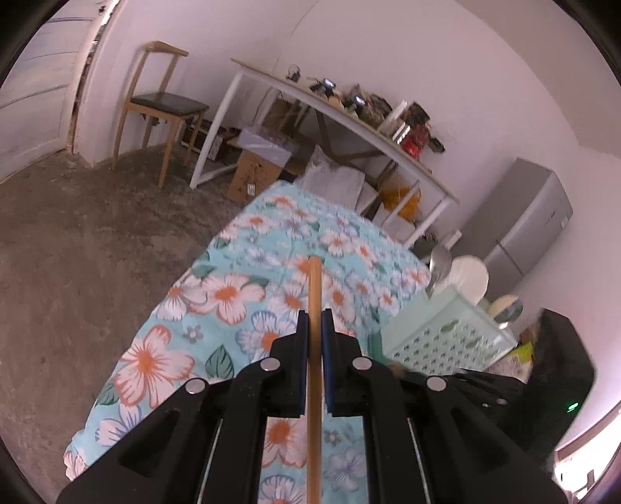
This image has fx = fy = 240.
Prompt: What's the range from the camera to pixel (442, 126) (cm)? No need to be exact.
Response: 164 centimeters

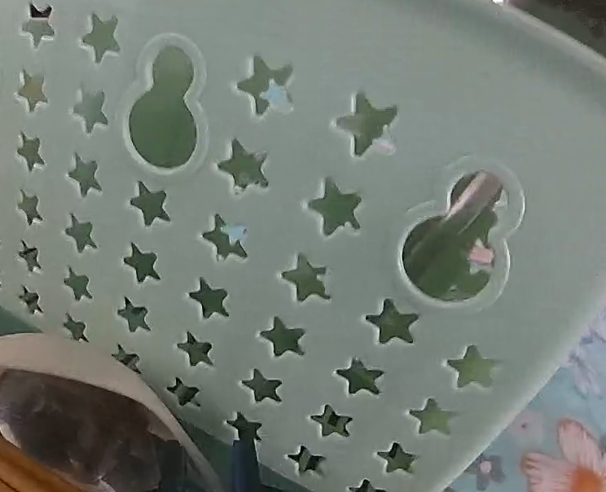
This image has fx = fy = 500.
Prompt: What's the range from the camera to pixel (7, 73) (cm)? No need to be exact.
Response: 10 centimeters

